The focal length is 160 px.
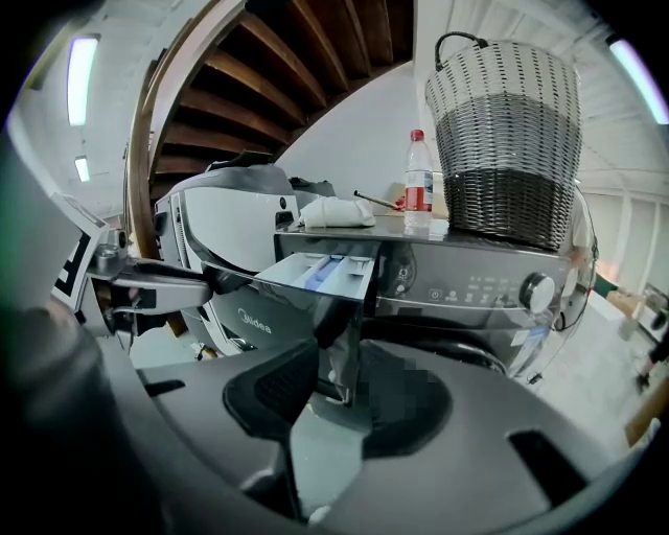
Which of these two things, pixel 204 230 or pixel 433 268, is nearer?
pixel 433 268

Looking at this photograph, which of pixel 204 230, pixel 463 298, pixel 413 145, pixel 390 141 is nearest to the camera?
pixel 463 298

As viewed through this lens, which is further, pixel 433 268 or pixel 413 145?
pixel 413 145

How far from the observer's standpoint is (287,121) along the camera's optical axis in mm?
1204

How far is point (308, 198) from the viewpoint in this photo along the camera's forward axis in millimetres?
1116

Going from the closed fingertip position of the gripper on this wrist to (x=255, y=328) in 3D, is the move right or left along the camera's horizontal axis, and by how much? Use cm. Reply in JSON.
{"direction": "left", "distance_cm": 7.4}

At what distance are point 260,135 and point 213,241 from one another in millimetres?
1368

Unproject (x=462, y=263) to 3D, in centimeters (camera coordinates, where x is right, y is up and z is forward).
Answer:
(17.1, -0.3, 18.6)

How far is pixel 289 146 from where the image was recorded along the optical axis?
1464 millimetres

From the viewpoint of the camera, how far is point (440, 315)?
211 mm

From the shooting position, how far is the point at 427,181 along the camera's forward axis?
0.962ft

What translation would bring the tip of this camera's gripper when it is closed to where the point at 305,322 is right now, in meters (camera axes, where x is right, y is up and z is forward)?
(-0.019, 0.007, 0.008)

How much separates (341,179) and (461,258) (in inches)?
63.45

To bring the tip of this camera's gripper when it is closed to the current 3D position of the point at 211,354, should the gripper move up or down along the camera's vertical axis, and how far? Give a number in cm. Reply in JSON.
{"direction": "down", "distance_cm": 50.1}

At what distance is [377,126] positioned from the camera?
1.243 meters

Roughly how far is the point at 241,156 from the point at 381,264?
0.671 metres

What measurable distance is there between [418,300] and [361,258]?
109 mm

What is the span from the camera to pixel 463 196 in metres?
0.285

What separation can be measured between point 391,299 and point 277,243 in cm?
23.1

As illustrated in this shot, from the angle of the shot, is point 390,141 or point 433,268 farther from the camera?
point 390,141

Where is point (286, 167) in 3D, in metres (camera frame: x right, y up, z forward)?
(-0.606, 1.074, 1.573)

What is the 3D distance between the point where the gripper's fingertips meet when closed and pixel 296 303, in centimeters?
3.5

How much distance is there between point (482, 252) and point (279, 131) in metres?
1.895

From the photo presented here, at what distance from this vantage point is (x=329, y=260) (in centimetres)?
27.3

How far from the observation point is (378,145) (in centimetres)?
132.4

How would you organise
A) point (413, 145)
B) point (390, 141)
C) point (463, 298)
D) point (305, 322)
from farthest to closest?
1. point (390, 141)
2. point (413, 145)
3. point (463, 298)
4. point (305, 322)

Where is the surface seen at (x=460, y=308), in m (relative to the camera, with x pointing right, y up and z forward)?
(0.182, -0.071, 0.198)
